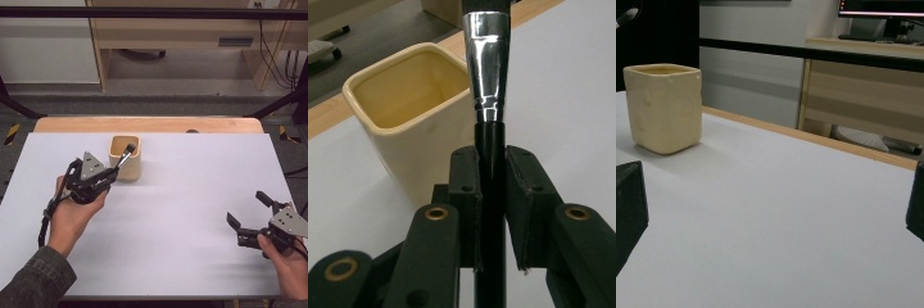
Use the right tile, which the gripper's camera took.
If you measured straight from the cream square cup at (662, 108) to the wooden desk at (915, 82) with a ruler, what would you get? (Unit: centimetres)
The Euclidean distance from the cream square cup at (662, 108) to the wooden desk at (915, 82) measures 126.9cm.
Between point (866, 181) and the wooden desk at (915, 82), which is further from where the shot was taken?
Of the wooden desk at (915, 82) and point (866, 181), the one with the larger depth is the wooden desk at (915, 82).
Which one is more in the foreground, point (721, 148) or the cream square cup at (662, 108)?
From the camera's viewpoint, the closer of point (721, 148) and the cream square cup at (662, 108) is the cream square cup at (662, 108).
